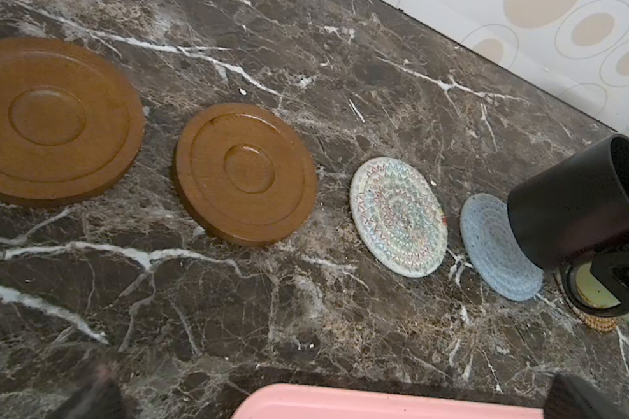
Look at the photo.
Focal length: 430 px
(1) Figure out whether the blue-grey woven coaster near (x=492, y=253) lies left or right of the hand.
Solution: Right
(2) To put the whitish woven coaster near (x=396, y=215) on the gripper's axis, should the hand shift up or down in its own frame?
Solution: Down
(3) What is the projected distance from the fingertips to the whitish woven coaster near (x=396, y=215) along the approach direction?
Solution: 25.4 centimeters
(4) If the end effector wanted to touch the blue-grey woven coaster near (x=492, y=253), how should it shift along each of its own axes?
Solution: 15.5 centimeters to the right, 17.8 centimeters down and 27.4 centimeters forward
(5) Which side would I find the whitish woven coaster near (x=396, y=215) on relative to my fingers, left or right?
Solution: Right
